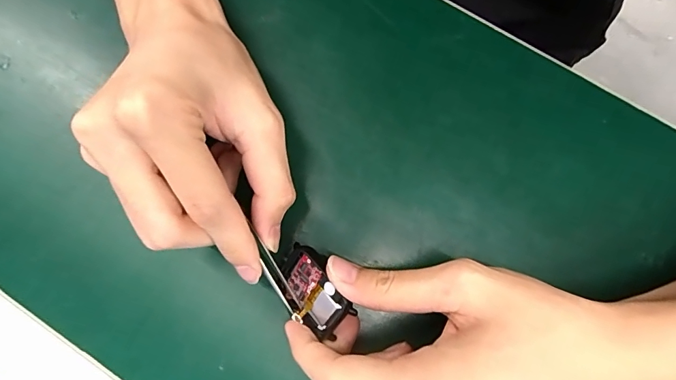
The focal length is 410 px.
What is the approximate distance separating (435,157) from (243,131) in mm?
119

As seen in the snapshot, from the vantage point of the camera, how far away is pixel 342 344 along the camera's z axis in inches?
8.49

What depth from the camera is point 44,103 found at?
0.840 feet

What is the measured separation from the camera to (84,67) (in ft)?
0.860

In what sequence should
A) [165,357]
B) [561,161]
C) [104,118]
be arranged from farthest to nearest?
[561,161] → [165,357] → [104,118]

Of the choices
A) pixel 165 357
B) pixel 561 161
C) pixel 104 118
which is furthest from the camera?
pixel 561 161

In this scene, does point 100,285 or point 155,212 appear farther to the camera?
point 100,285

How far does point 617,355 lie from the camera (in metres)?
0.169

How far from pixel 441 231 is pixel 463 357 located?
90 mm

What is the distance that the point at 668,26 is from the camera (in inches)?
41.82

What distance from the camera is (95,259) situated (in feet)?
0.785

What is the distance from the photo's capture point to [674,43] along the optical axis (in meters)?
1.060

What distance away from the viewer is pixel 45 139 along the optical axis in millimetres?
252

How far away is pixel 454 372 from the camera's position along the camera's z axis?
158mm

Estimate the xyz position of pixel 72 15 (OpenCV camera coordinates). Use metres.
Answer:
(-0.175, -0.115, 0.268)

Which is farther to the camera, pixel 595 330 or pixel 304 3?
pixel 304 3

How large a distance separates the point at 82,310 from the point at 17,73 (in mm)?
157

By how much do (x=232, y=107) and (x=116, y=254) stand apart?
0.121 m

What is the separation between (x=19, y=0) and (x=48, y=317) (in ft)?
0.686

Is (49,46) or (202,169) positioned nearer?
(202,169)

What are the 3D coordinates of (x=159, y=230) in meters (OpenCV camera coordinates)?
(-0.077, 0.017, 0.176)

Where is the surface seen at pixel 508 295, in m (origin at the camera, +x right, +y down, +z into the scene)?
(0.074, 0.046, 0.178)

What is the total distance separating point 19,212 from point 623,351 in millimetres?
323
